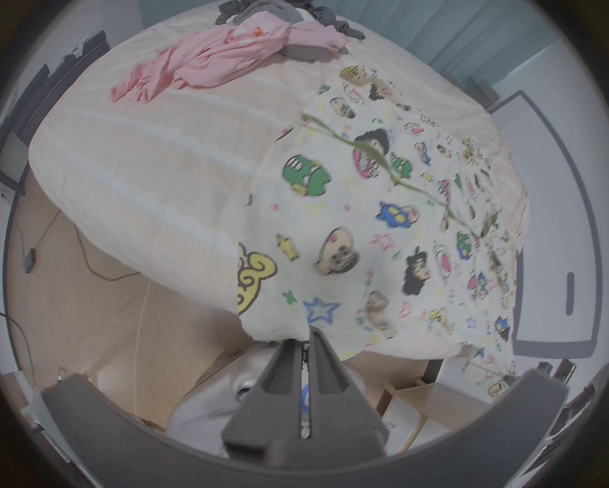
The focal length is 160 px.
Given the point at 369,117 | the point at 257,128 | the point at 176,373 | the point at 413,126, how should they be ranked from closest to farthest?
the point at 257,128 → the point at 369,117 → the point at 413,126 → the point at 176,373

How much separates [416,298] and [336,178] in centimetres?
17.5

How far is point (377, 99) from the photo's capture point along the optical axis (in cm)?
20.8

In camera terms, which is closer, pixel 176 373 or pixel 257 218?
pixel 257 218

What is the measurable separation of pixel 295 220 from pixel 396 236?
0.116 metres

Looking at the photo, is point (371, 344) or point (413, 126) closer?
point (371, 344)

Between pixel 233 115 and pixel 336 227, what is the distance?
0.594 ft

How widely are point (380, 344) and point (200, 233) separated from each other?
9.27 inches

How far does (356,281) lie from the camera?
150 mm

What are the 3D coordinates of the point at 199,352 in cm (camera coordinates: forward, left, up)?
(45.1, 36.3, -38.1)

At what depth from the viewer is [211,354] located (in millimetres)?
460

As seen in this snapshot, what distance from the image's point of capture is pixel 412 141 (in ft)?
0.718

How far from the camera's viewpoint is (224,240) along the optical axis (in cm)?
13.7

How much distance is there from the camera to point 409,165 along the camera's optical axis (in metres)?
0.202

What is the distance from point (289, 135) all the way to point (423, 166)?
0.715 ft

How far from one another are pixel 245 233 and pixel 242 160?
0.079m

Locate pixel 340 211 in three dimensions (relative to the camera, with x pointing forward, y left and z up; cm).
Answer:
(15.4, -3.5, 3.1)

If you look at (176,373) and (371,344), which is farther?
(176,373)

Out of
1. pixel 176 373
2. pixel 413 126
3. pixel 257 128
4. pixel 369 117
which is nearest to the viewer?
pixel 257 128

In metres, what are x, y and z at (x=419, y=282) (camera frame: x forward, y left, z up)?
(0.181, -0.148, -0.050)

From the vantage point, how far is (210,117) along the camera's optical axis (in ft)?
0.494

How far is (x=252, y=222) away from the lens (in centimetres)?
13.4

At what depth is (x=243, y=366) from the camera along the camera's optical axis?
285mm
